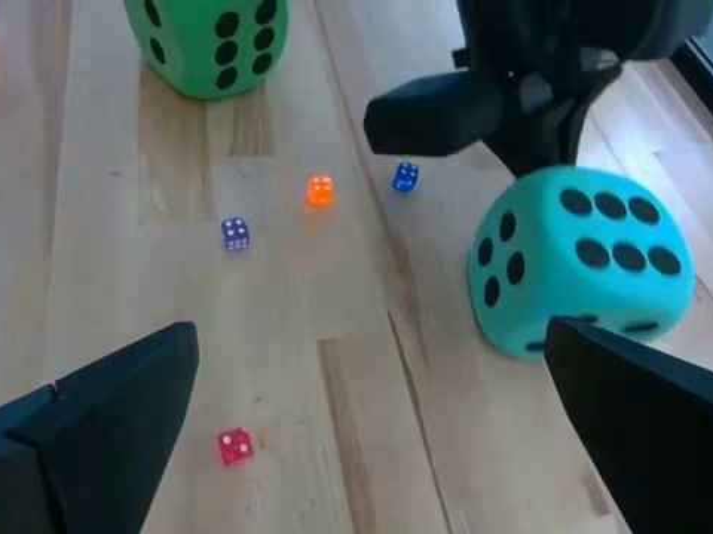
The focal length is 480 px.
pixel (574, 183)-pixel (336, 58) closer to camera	pixel (574, 183)
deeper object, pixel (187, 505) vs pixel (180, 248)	pixel (180, 248)
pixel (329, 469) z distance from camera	22.6cm
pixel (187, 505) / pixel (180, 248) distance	13.1cm
